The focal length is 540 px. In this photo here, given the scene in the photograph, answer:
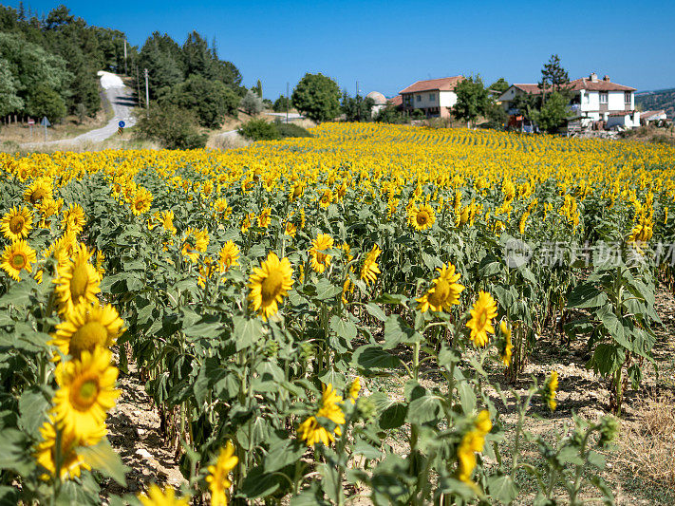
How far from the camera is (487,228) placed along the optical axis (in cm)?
585

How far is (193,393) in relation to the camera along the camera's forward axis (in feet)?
8.90

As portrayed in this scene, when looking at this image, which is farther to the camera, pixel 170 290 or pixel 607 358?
pixel 607 358

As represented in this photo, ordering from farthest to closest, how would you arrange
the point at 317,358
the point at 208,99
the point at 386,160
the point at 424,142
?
the point at 208,99
the point at 424,142
the point at 386,160
the point at 317,358

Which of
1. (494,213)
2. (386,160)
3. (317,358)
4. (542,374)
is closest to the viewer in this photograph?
(317,358)

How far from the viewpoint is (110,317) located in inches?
65.0

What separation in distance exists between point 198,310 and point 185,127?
2851cm

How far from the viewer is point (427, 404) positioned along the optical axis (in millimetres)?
2150

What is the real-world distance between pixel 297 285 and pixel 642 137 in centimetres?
5314

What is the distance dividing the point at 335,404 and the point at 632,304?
120 inches

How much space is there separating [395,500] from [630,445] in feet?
9.32

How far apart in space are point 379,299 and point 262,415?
85cm

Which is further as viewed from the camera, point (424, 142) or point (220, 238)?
point (424, 142)

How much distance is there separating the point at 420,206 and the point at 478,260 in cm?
88

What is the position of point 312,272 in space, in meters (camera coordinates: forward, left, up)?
(4.00, 0.18, -0.15)

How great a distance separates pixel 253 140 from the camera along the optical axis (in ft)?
123

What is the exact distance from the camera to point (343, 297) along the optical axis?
10.7 feet

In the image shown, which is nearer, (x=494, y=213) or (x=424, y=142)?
(x=494, y=213)

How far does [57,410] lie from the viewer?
4.44 feet

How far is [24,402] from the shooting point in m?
1.66

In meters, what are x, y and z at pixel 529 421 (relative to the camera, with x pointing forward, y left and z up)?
(4.40, -1.56, -1.37)

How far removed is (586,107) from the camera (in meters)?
79.6

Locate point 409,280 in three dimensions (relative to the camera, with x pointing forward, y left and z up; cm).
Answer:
(582, -78, -30)
